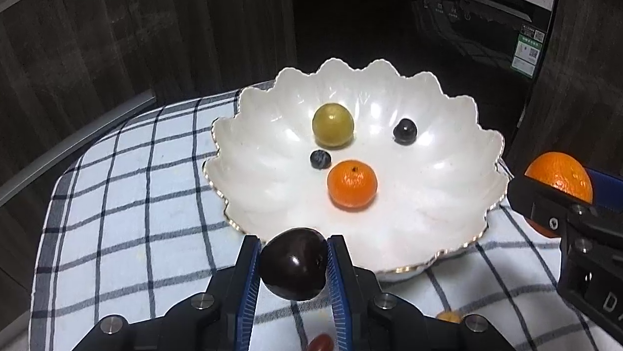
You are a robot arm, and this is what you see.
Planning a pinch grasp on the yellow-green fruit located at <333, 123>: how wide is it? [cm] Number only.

5

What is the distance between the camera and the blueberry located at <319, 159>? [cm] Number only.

32

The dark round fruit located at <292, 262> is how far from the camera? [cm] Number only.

10

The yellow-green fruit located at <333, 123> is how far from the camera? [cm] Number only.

33

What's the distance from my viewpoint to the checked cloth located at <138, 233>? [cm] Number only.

29

